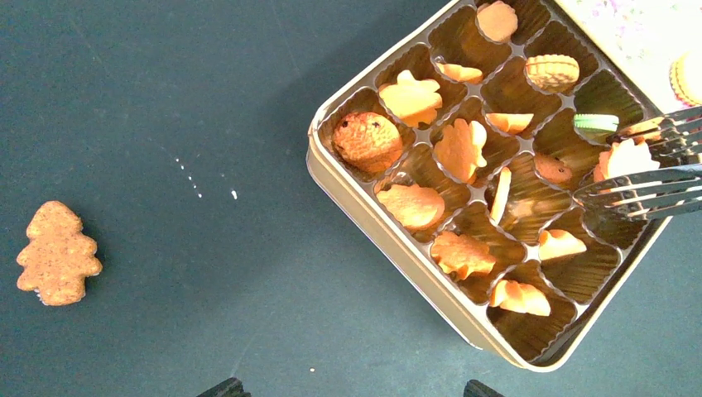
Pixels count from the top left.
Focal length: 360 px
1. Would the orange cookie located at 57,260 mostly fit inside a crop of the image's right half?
No.
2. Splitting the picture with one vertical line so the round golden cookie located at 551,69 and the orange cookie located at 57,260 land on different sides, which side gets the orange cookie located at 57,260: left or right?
Left.
